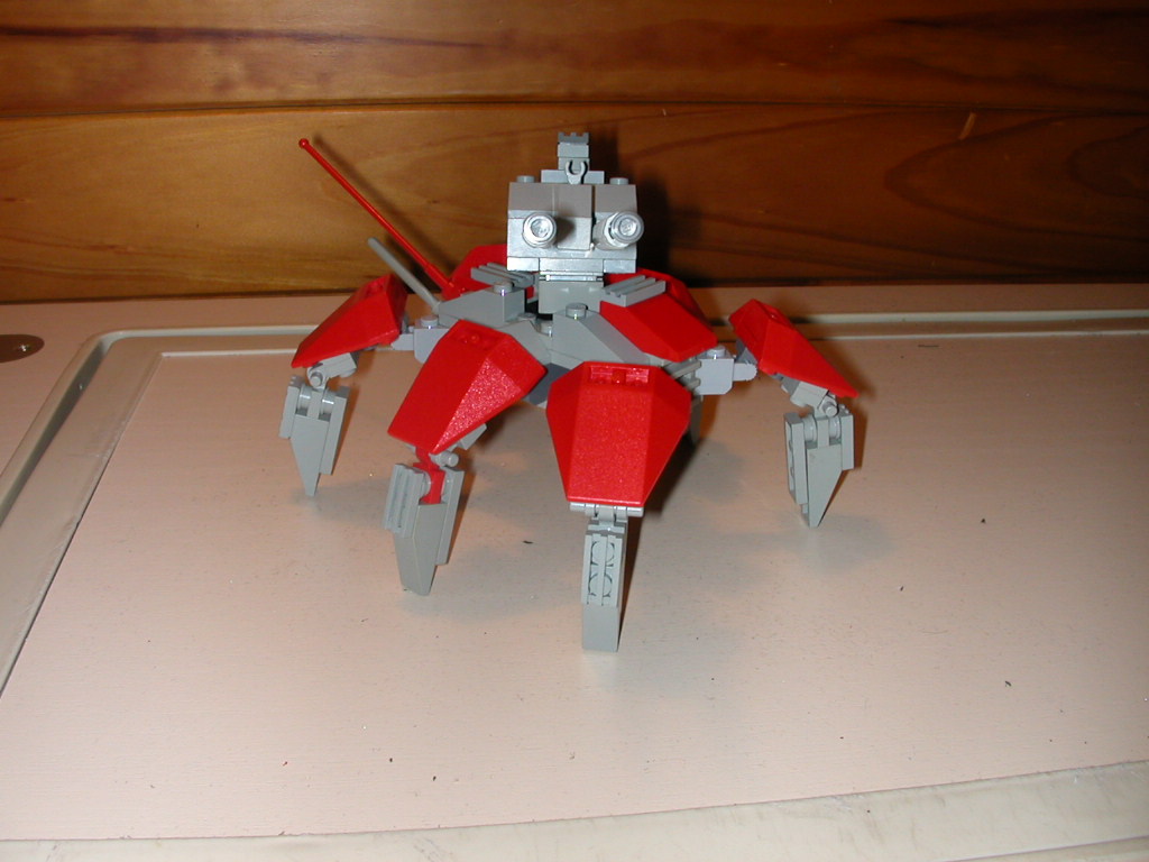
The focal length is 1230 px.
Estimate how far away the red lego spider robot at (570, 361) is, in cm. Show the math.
Opposite edges: (284, 400), (856, 397)
Physical size ≈ 14.5 cm
Apparent size = √((856 - 284)² + (400 - 397)²) = 572 px
Depth = focal length · physical size / apparent size = 1230 · 14.5 / 572 = 31.2 cm
